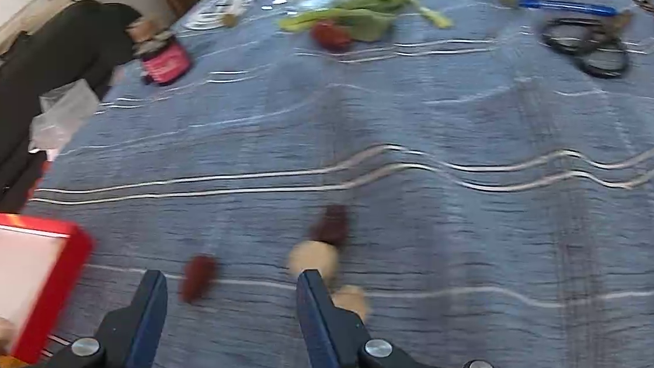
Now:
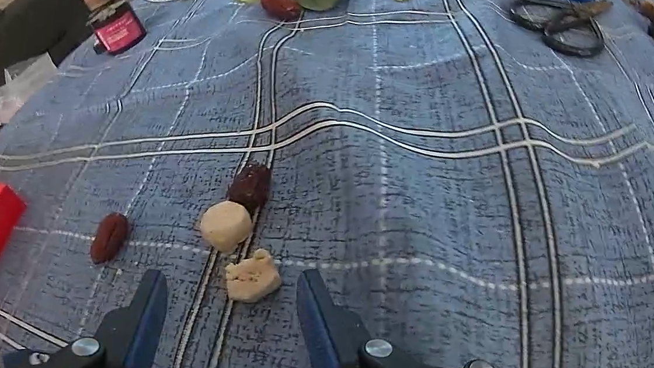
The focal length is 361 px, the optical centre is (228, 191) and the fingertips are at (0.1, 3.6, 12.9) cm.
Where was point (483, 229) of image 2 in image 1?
[533, 256]
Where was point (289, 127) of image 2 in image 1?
[360, 167]
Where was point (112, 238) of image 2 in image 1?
[199, 277]
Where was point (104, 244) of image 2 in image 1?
[191, 283]
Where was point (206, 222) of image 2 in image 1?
[294, 261]
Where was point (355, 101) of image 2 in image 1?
[418, 141]
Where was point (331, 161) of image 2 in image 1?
[404, 201]
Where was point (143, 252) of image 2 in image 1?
[232, 289]
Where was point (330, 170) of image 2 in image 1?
[403, 209]
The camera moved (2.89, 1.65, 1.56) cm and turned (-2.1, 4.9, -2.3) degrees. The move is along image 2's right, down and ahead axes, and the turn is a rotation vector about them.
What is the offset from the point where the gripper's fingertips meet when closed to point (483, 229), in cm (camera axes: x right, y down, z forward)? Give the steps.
In image 1: (533, 256)
Lens distortion: too large to triangulate
Depth by eye ≈ 12.7 cm
Right of the camera ≈ 11.0 cm
Down from the camera ≈ 1.7 cm
From the fingertips = (right, down, depth) − fingertips = (11.0, 1.7, 12.7) − (0.1, 3.6, 12.9) = (10.9, -1.9, -0.2) cm
If I closed now, would that point be between the fingertips? no
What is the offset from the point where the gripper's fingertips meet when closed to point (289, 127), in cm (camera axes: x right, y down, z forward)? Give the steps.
In image 1: (360, 167)
Lens distortion: too large to triangulate
Depth by eye ≈ 19.9 cm
Right of the camera = (x − centre x) × depth ÷ focal length = (289 − 228) × 19.9 ÷ 361 = 3.4 cm
Down from the camera = (y − centre y) × depth ÷ focal length = (127 − 191) × 19.9 ÷ 361 = -3.5 cm
From the fingertips = (right, down, depth) − fingertips = (3.4, -3.5, 19.9) − (0.1, 3.6, 12.9) = (3.3, -7.1, 7.0) cm
If I closed now, would that point be between the fingertips? no
